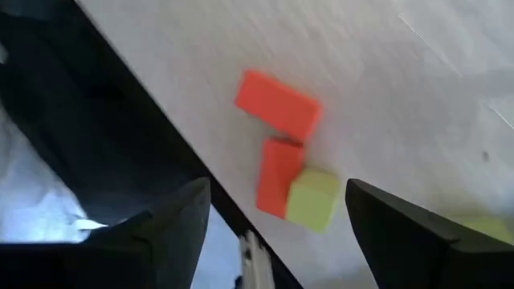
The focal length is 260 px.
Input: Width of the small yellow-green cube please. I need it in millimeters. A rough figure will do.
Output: Around 32 mm
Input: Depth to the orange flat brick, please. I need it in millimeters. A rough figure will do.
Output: Around 189 mm
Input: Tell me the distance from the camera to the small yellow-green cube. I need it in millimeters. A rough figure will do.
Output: Around 180 mm
